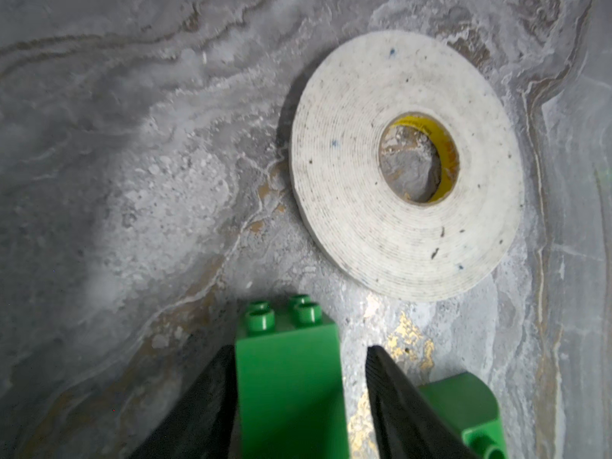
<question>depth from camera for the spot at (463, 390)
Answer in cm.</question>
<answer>11.4 cm</answer>
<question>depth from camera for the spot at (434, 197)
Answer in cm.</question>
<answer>12.7 cm</answer>
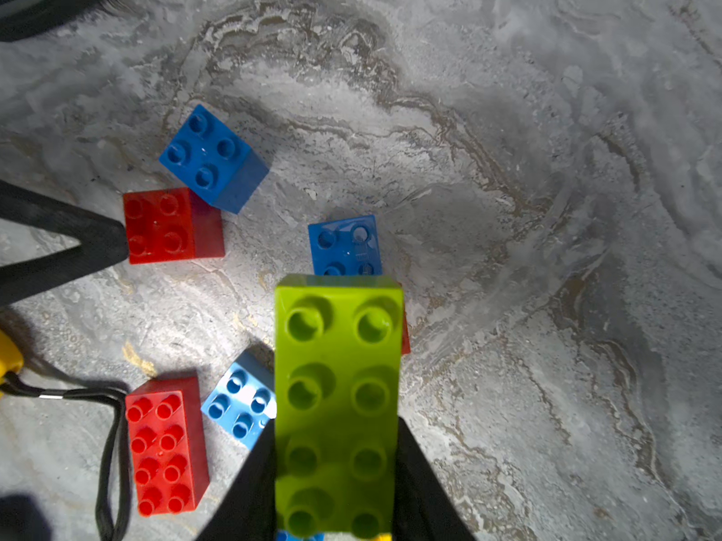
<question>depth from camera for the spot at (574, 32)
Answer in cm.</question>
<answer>18.3 cm</answer>
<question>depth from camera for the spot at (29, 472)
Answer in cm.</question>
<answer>17.1 cm</answer>
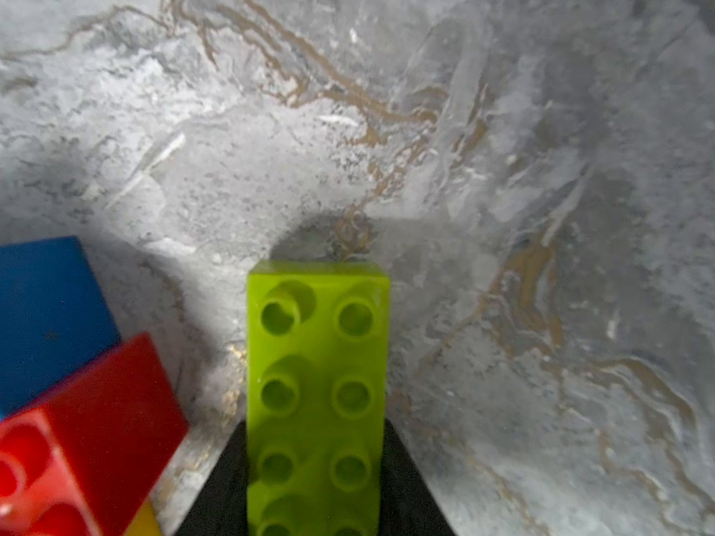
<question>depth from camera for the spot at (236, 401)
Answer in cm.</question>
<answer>10.0 cm</answer>
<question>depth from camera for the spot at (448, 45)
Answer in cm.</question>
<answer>8.8 cm</answer>
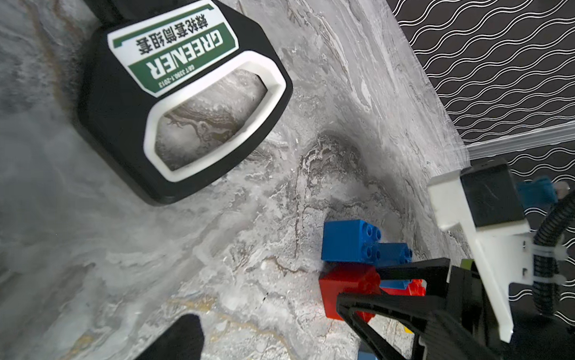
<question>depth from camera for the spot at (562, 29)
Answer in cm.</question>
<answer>46.8 cm</answer>
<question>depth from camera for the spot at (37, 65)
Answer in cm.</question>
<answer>12.1 cm</answer>
